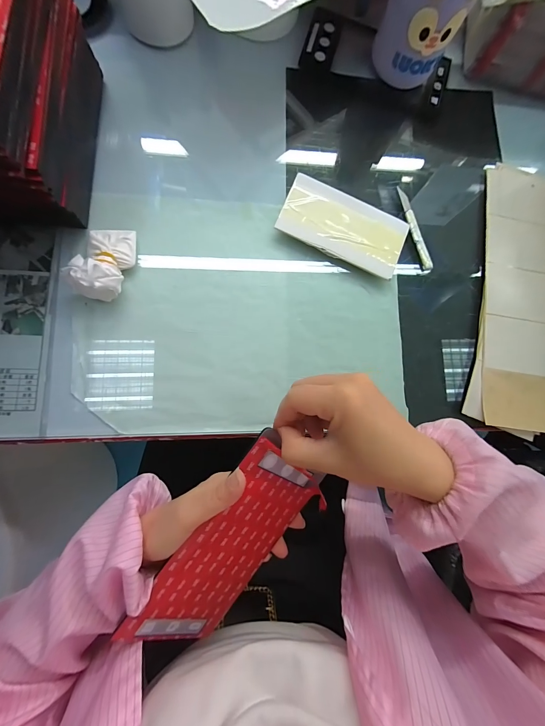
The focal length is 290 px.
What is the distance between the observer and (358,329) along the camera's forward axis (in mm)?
344

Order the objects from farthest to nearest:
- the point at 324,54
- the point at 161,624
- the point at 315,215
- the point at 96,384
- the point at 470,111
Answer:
the point at 470,111 → the point at 324,54 → the point at 315,215 → the point at 96,384 → the point at 161,624

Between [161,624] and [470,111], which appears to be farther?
[470,111]

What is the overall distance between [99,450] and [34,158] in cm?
56.4

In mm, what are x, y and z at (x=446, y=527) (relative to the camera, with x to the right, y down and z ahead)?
(114, 108, 192)

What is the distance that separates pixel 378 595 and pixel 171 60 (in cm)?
65.6

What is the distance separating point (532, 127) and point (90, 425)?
739mm

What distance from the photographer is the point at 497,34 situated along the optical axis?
1.201 feet

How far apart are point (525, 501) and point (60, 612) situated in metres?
0.342

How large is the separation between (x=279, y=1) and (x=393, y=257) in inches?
10.60

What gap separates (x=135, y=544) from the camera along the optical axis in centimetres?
21.4

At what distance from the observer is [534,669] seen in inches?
8.32

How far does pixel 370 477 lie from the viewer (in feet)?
0.648

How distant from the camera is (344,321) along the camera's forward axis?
0.344 m

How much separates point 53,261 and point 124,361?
0.135m

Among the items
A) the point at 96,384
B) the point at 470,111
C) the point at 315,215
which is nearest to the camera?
the point at 96,384

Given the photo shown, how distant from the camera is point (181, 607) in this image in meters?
0.247

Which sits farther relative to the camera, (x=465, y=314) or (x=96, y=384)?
(x=465, y=314)

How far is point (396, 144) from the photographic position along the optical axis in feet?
1.642

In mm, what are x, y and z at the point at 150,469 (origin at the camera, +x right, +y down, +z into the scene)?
(-221, 193, 530)

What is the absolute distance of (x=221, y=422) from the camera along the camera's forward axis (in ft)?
1.034

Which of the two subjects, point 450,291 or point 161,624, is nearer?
point 161,624

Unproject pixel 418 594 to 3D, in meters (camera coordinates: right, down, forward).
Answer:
(0.157, 0.249, 0.314)
